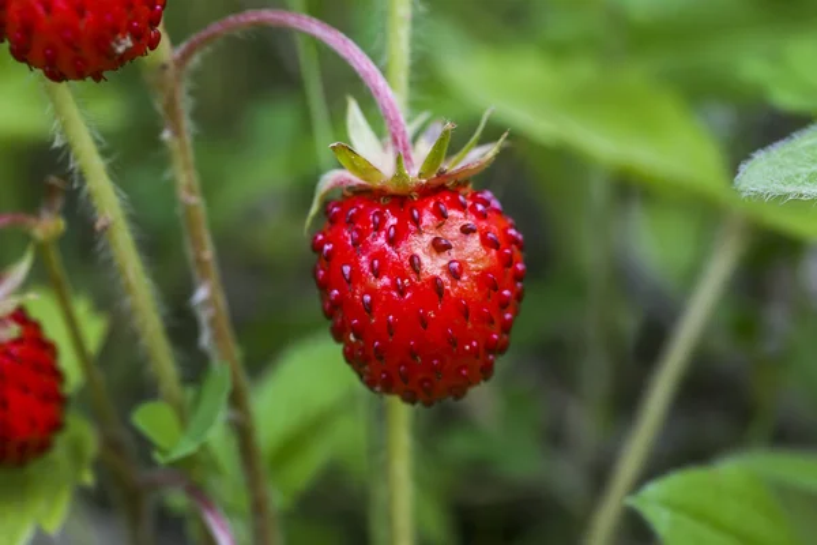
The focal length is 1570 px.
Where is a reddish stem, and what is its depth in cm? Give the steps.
Location: (324, 37)
Endpoints: (218, 21), (403, 119)
Size in the image = sqrt((403 - 218)^2 + (119 - 21)^2) = 209 px
True size ≈ 1.1 cm
Depth = focal length * true size / size in the image = 1570 * 1.1 / 209 = 8.3 cm
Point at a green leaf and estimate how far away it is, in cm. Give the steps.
Location: (590, 112)
Endpoints: (440, 55), (726, 169)
Size in the image = sqrt((726 - 440)^2 + (169 - 55)^2) = 308 px
True size ≈ 2.6 cm
Depth = focal length * true size / size in the image = 1570 * 2.6 / 308 = 13.3 cm
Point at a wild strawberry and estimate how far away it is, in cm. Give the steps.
Location: (418, 270)
Endpoints: (353, 104), (437, 398)
Size in the image = sqrt((437 - 353)^2 + (398 - 104)^2) = 306 px
True size ≈ 1.7 cm
Depth = focal length * true size / size in the image = 1570 * 1.7 / 306 = 8.7 cm
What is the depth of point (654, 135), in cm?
12.8
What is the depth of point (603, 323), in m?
0.15
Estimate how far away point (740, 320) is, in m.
0.14
